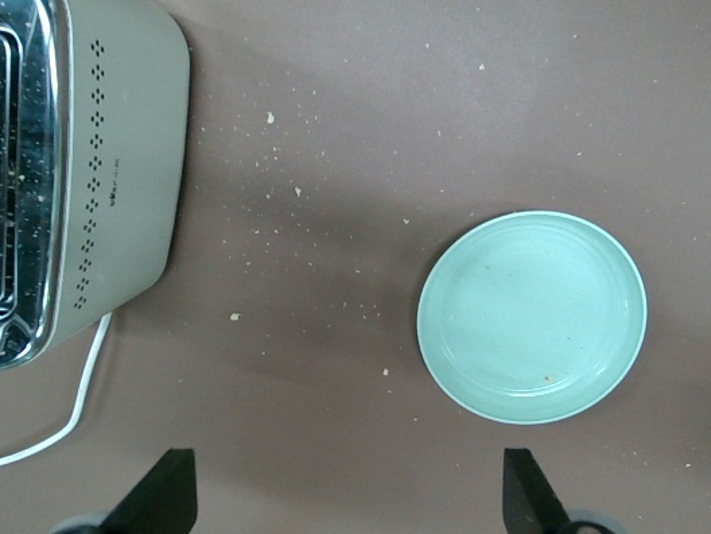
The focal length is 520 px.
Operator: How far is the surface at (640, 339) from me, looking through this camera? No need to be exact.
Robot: 443 mm.
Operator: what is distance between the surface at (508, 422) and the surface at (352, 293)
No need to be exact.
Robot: 189 mm.
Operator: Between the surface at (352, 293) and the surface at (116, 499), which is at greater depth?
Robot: The surface at (116, 499).
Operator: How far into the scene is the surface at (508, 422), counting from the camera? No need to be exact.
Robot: 479 mm.
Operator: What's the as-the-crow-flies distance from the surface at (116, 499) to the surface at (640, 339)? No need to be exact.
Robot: 551 mm.
